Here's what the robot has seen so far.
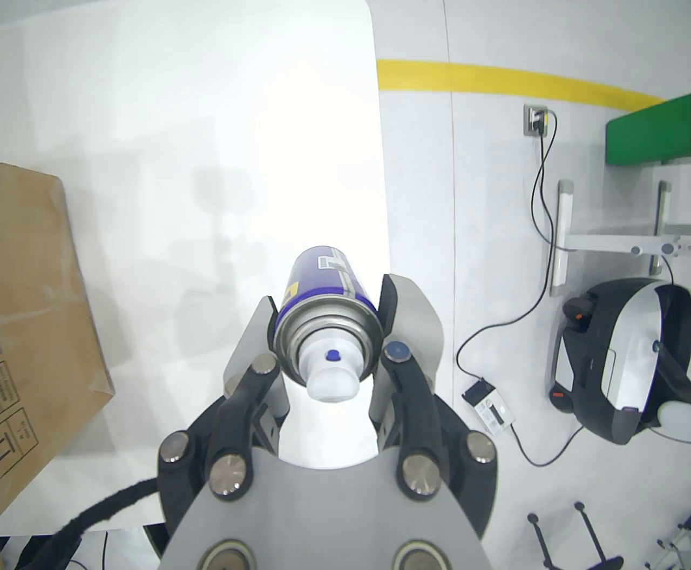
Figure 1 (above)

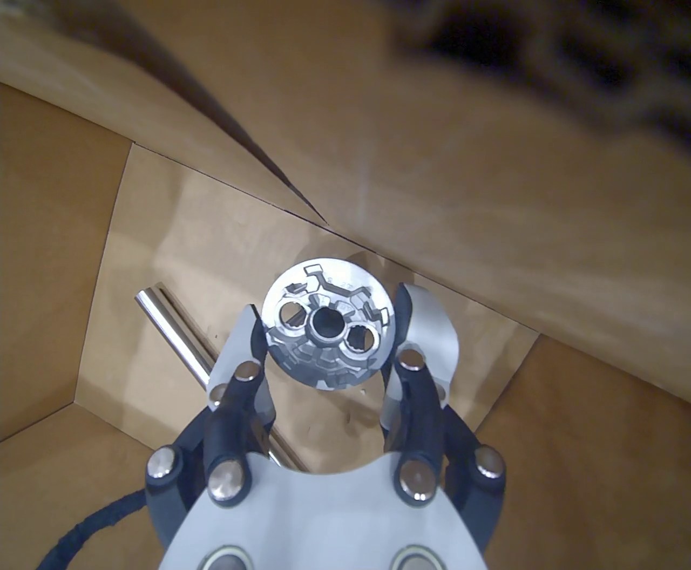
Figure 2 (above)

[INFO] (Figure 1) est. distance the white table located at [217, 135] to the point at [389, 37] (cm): 92.7
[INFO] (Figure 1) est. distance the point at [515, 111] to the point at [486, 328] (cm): 84.1
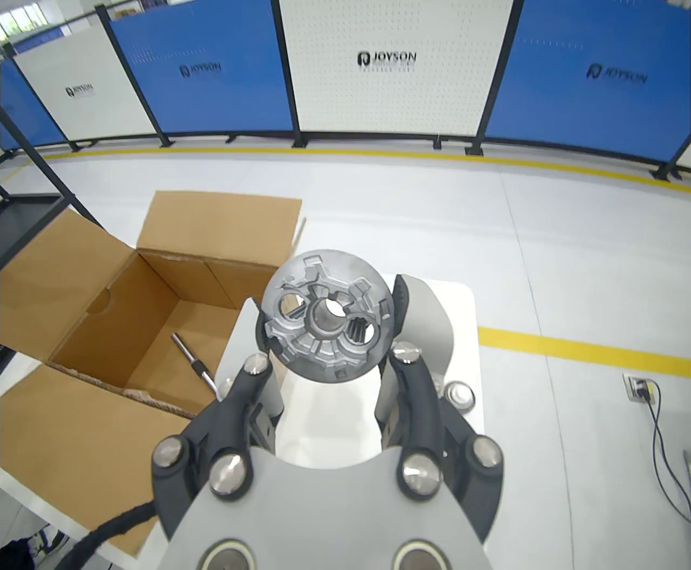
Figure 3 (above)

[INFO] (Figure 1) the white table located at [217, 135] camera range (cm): 25.2
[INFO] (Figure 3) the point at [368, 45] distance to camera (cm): 169.7
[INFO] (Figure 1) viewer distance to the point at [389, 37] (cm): 80.0
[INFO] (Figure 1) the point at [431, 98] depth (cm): 85.2
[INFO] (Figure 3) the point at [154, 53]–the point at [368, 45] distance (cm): 175.5
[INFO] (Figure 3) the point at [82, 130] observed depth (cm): 257.4
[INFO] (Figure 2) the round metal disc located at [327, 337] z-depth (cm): 10.5
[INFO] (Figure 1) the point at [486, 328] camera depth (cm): 102.8
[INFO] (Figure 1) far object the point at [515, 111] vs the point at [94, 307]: point at [515, 111]
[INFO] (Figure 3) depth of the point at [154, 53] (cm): 196.0
